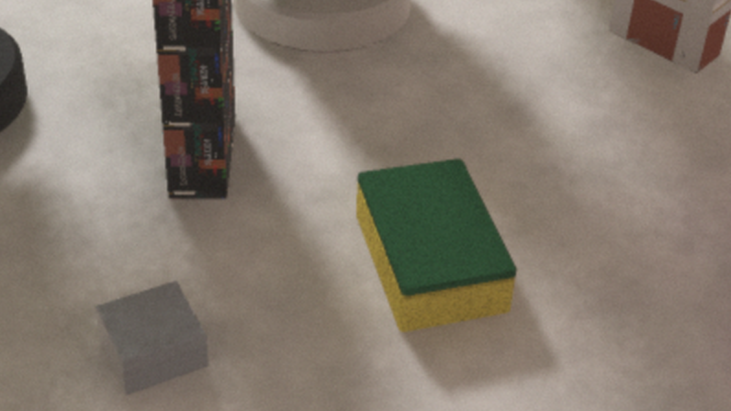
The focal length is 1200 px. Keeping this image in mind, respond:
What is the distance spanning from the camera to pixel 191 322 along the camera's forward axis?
0.677 metres

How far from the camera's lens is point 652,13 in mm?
927

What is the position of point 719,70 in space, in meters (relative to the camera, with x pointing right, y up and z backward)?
(0.282, 0.107, -0.931)

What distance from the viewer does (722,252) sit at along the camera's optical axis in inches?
30.38

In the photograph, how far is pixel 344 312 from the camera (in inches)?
28.45

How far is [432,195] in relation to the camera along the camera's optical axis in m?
0.749

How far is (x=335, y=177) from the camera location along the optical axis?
816 mm

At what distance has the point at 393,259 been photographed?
2.312 feet

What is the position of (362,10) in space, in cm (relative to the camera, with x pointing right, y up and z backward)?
(-0.2, 14.8, -90.9)

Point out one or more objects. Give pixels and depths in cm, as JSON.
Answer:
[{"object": "sponge", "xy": [434, 244], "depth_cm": 71.5}]

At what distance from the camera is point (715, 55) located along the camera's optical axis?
0.939 meters
